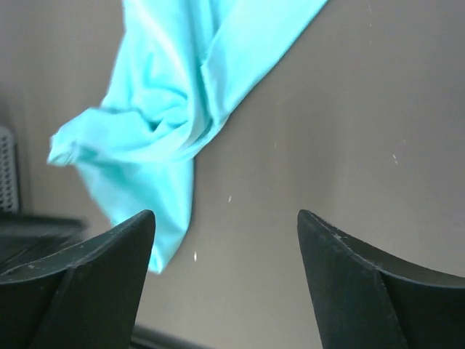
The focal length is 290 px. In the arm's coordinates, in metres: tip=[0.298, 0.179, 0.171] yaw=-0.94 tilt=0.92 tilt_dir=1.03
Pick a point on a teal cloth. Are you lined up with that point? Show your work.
Teal cloth: pixel (191, 58)
Where the gripper would land, going straight down: (296, 190)
Gap right in the image ≈ -0.096 m
Gap up in the image ≈ 0.130 m
Image right, in the arm's axes = (cos(yaw), sin(yaw)) = (cos(-0.94), sin(-0.94)) = (0.590, -0.808)
Image up, in the arm's axes = (-sin(yaw), cos(yaw)) = (0.808, 0.590)
Move = gap right × image right + gap up × image up = -0.096 × (0.590, -0.808) + 0.130 × (0.808, 0.590) = (0.048, 0.154) m
New position = tip + move = (0.298, 0.179) + (0.048, 0.154) = (0.346, 0.333) m
Length of the move = √(0.048² + 0.154²) = 0.161 m
Lined up (within 0.02 m)? 0.161 ≥ 0.02, so no
